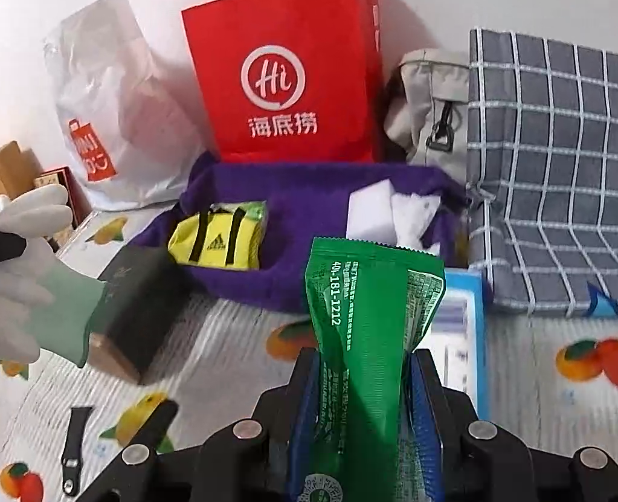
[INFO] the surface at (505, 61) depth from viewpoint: 0.30 m.
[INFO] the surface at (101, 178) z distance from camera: 0.50 m.
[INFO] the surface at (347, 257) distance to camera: 0.14 m.
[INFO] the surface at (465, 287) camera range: 0.25 m.
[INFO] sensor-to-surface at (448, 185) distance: 0.39 m.
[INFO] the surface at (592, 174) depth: 0.32 m.
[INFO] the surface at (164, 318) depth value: 0.34 m.
